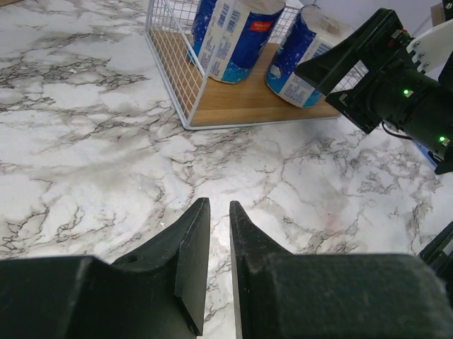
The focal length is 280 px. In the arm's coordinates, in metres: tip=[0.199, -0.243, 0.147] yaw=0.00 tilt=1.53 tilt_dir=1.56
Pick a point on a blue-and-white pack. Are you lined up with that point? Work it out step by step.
Blue-and-white pack: at (252, 21)
Going straight down, the gripper lands at: (166, 277)
Error right in the image: about 0.042 m
Error up in the image: about 0.273 m
Image right, in the arm's axes = (cos(yaw), sin(yaw)) = (cos(0.00), sin(0.00)) = (1.000, 0.000)
Image up, in the arm's axes = (-sin(yaw), cos(yaw)) = (0.000, 1.000)
Move = error right * image right + error up * image up = 0.042 * (1.000, 0.000) + 0.273 * (0.000, 1.000) = (0.042, 0.273) m
Target = tip + move = (0.199, -0.243) + (0.042, 0.273) = (0.241, 0.030) m
Length of the move = sqrt(0.042^2 + 0.273^2) = 0.276 m
Lined up (within 0.02 m)? 0.276 >= 0.02, so no
